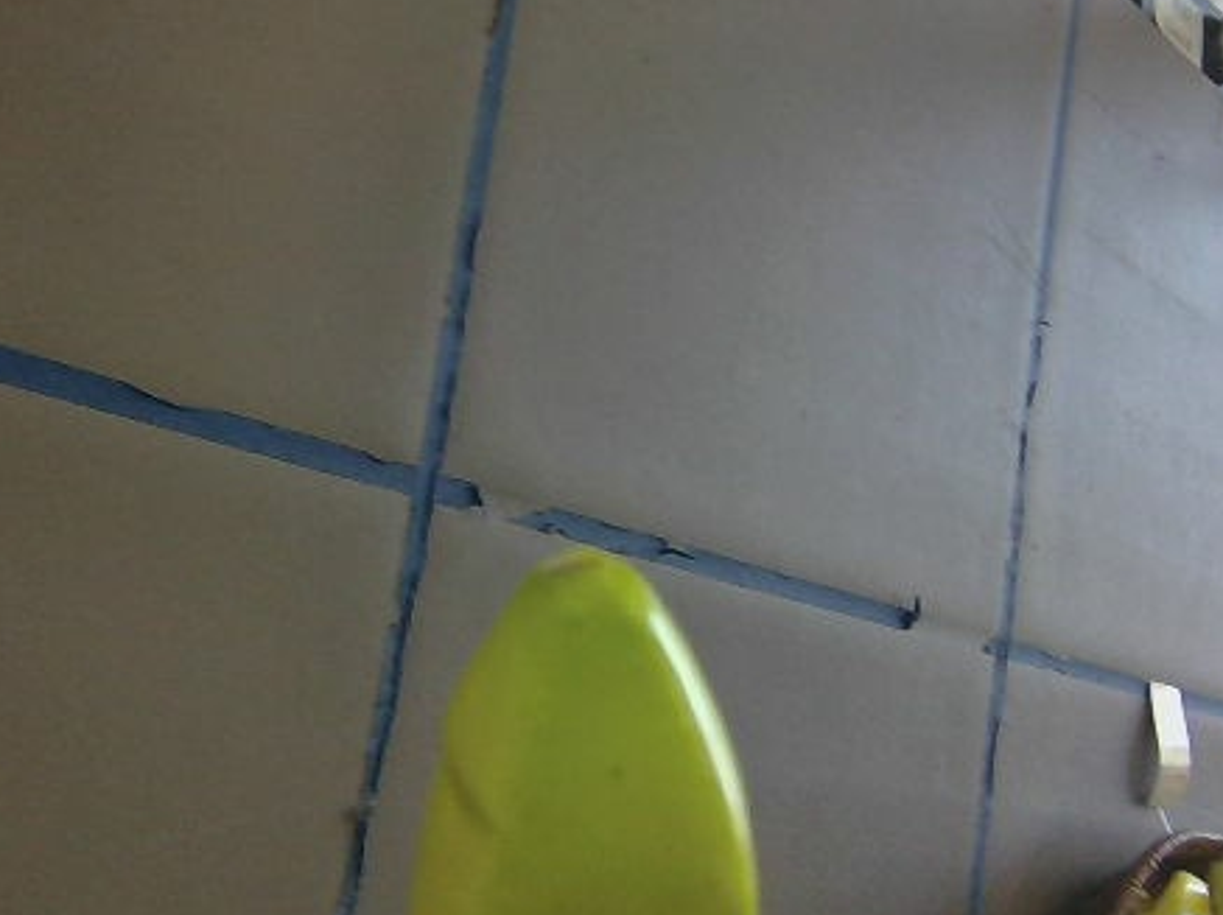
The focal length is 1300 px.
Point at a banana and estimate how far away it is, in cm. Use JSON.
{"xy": [589, 877], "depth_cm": 12.1}
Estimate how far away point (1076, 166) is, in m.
0.805
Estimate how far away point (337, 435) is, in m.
0.438
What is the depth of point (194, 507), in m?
0.402
